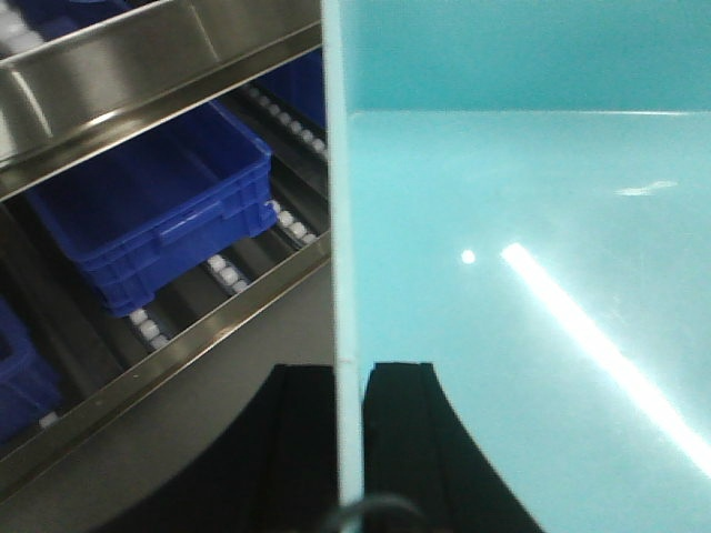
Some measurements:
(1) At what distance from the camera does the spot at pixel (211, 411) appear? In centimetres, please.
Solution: 110.9 centimetres
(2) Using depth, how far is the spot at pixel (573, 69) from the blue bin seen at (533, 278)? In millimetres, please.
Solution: 92 millimetres
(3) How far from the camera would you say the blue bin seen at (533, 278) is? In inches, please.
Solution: 8.1 inches
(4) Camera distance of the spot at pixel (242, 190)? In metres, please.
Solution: 0.905 metres
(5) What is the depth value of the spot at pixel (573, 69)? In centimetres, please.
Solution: 23.0 centimetres
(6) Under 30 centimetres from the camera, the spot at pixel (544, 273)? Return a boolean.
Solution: true
